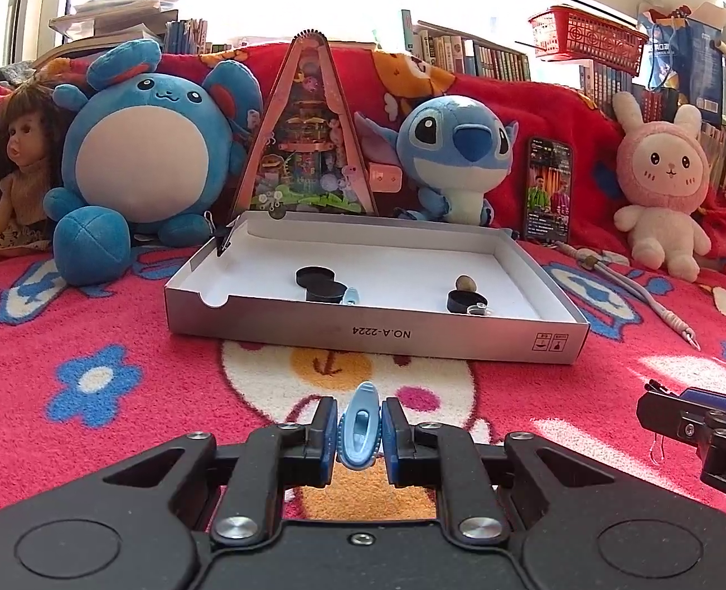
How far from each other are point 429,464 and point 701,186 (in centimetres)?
66.2

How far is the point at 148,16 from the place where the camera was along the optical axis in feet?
1.445

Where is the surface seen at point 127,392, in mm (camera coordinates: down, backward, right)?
(56, -211, -137)

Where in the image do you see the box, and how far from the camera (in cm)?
[376, 332], 26.4 cm

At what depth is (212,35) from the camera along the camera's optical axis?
47.2 cm

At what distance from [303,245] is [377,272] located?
0.332ft

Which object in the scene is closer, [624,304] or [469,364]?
[469,364]

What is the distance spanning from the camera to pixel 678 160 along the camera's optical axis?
0.467 m

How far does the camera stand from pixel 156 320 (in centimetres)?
28.2

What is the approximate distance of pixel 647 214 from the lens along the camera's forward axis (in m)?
0.525

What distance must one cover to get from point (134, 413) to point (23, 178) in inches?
15.26

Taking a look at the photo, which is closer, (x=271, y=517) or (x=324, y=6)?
(x=271, y=517)

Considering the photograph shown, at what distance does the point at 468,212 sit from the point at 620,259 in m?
0.257

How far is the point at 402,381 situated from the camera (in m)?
0.251

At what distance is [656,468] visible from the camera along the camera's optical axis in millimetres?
186

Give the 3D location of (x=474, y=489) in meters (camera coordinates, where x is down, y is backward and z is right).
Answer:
(0.036, -0.070, 0.021)

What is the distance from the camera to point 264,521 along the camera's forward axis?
6.0cm

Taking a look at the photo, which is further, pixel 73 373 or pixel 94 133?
pixel 94 133
